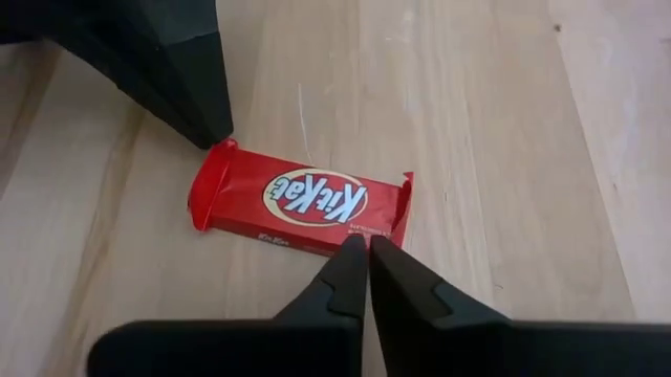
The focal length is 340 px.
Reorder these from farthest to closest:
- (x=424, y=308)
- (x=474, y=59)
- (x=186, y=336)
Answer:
(x=474, y=59) → (x=424, y=308) → (x=186, y=336)

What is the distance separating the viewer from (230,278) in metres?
0.119

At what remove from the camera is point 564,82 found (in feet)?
0.491

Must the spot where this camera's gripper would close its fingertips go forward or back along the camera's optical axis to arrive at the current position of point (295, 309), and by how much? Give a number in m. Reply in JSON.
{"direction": "back", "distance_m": 0.048}

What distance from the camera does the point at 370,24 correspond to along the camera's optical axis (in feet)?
0.534

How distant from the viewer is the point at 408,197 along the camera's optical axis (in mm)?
123

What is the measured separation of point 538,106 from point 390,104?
64 millimetres

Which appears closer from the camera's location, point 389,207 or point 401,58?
point 389,207

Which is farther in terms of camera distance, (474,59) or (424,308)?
(474,59)

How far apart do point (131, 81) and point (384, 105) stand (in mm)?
95

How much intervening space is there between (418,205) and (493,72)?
0.074 metres

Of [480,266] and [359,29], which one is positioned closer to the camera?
[480,266]

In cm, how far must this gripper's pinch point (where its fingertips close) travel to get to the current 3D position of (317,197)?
2.7

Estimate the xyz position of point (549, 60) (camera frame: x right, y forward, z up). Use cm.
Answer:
(9.7, 15.4, 6.0)

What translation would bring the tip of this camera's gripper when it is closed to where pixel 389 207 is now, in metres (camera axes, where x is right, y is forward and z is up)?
(0.007, 0.010, 0.012)

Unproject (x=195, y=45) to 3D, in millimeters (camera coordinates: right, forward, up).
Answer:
(-47, 109, 47)

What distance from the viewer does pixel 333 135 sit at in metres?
0.140

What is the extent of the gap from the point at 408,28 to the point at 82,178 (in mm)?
156

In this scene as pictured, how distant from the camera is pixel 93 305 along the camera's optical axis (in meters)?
0.116

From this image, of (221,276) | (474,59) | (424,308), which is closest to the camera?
(424,308)

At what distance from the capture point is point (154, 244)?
12.3 centimetres

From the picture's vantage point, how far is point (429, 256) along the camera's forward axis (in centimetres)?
12.2

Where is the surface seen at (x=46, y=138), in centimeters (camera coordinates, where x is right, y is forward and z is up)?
(-12.2, 14.0, 2.2)

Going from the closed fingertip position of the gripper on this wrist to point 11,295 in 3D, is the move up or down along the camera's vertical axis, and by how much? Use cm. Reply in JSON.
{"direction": "down", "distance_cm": 1.8}

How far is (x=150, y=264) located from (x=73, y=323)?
30 millimetres

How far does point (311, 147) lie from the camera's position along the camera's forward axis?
138 mm

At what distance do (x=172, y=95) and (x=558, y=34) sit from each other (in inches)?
6.79
